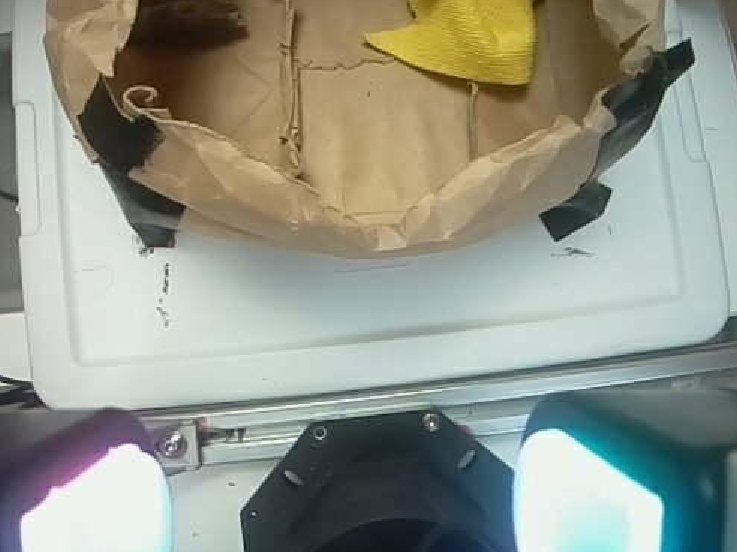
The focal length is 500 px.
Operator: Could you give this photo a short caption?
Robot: Open paper bag with a yellow cloth inside
Operator: How far is the surface at [345, 283] away from the metal rail located at [466, 400] in centimeters? Digits only.
Robot: 9.3
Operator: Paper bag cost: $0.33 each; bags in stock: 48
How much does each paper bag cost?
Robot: Each paper bag costs $0.33.
Operator: How far from the camera would you say the metal rail located at [466, 400] is in centimeters? Digits only.
Robot: 27.9
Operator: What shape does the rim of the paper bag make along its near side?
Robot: It makes a wide, uneven curve, like part of a rough circle.
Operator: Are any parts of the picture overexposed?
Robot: Yes, the glowing areas in the bottom corners.
Operator: Based on this photo, what's the distance between the surface at [102, 299] and the white lid located at [361, 304] in centimeters? Digits only.
Robot: 14.8
